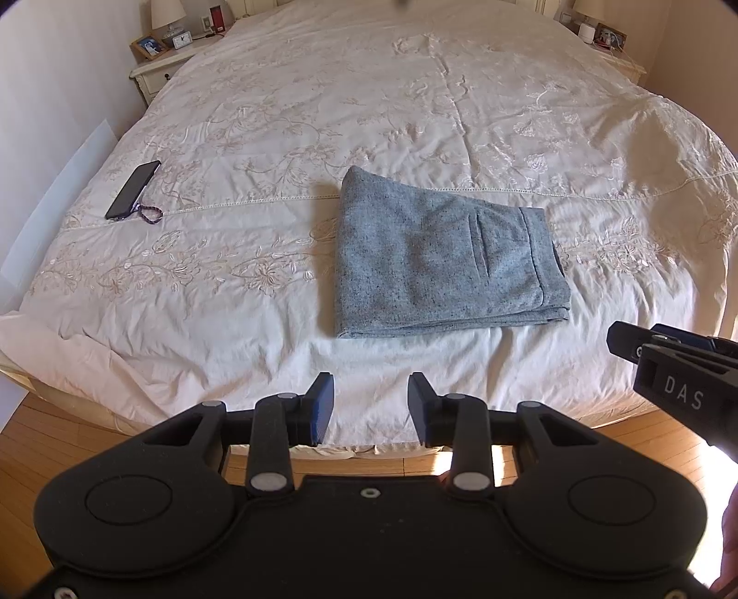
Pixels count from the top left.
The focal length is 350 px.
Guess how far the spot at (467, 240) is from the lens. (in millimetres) around 417 mm
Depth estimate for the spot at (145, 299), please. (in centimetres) around 42.9 cm
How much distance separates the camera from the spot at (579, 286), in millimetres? around 427 mm
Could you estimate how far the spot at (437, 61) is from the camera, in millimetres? around 817 mm
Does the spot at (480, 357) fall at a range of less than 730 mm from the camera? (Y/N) Y
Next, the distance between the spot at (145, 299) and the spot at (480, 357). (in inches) around 18.8 in
